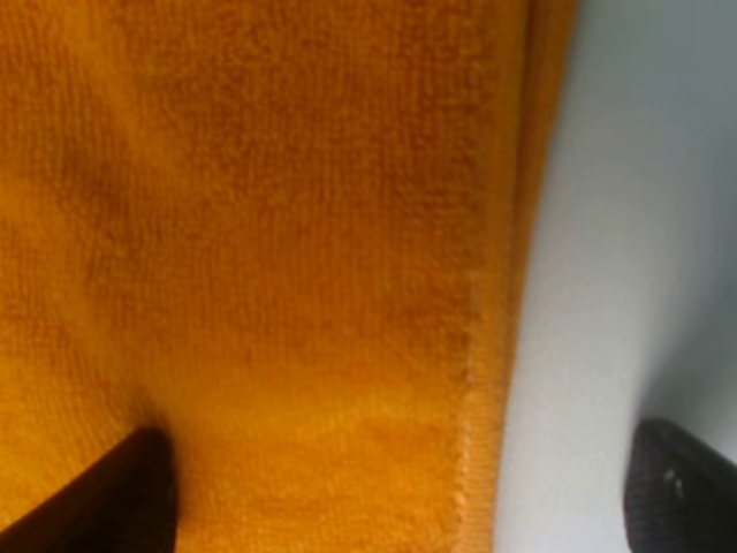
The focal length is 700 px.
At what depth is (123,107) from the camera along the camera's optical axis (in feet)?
0.33

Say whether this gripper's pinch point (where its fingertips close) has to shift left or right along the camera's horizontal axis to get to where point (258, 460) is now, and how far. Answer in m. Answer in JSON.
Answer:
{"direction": "left", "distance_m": 0.022}

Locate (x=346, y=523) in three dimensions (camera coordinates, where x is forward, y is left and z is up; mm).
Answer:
(115, 5, -40)

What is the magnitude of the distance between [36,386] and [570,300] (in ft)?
0.28

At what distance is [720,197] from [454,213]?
0.04m

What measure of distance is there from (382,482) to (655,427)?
1.75 inches

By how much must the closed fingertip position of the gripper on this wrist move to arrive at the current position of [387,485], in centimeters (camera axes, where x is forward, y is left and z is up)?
(-1.2, 0.1, -0.3)

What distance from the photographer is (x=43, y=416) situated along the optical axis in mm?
114

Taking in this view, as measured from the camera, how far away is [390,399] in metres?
0.11

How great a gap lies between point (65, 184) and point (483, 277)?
0.207 feet

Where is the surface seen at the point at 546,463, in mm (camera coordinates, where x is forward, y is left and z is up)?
(115, -28, -30)

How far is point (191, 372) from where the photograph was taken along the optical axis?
0.11 m

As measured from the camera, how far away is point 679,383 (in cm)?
10.8

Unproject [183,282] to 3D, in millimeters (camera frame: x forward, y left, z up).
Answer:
(105, 29, 0)

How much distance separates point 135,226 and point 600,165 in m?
0.07

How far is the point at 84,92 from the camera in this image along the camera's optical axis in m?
0.10

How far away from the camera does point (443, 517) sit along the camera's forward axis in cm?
11.4

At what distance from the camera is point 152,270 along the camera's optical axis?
0.10 meters

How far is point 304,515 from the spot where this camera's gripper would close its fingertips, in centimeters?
1.9

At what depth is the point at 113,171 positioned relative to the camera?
10.4 cm
